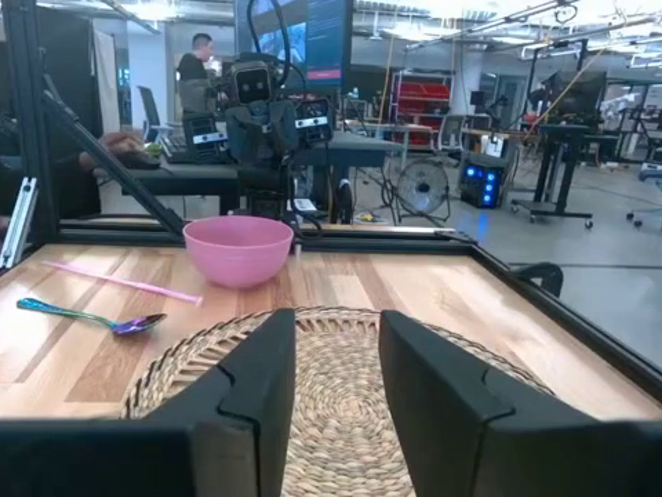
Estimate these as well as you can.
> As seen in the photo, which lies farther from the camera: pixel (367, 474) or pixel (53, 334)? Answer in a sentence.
Comparing pixel (367, 474) with pixel (53, 334), the object at greater depth is pixel (53, 334).
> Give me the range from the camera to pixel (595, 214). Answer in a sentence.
Pixel (595, 214) lies at roughly 505.4 centimeters from the camera.
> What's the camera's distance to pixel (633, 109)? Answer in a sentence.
The photo places pixel (633, 109) at a depth of 525.0 centimeters.
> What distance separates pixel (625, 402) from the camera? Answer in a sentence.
As far as I can tell, pixel (625, 402) is 42.8 centimeters from the camera.
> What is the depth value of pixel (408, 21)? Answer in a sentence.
In camera coordinates, pixel (408, 21) has a depth of 487.9 centimeters.
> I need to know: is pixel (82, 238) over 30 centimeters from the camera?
Yes
